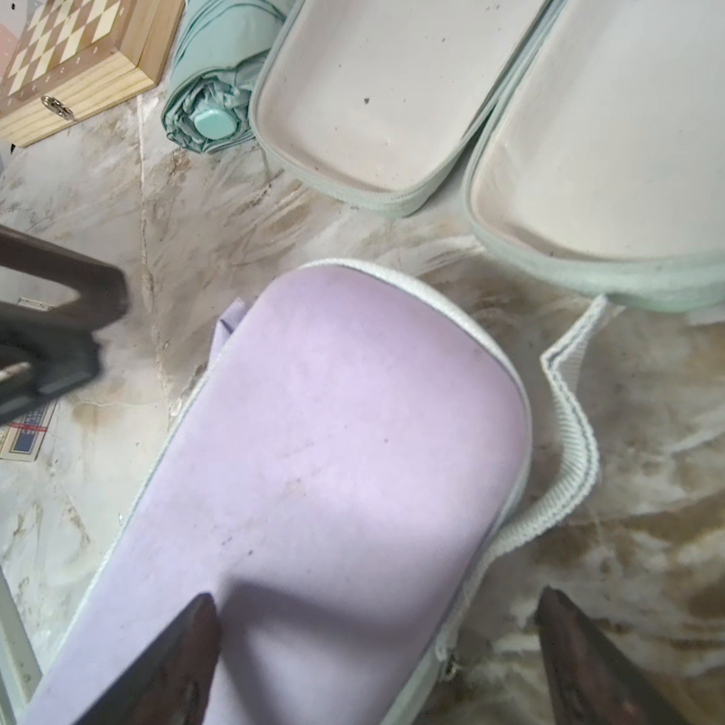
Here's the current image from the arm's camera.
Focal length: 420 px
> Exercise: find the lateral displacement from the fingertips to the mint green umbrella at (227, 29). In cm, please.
7.2 cm to the left.
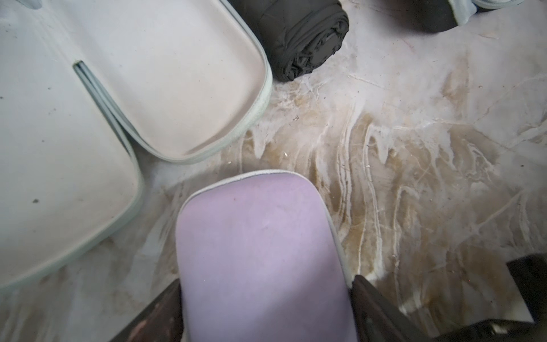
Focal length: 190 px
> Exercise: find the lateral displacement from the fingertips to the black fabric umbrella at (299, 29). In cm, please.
1.7 cm to the right.
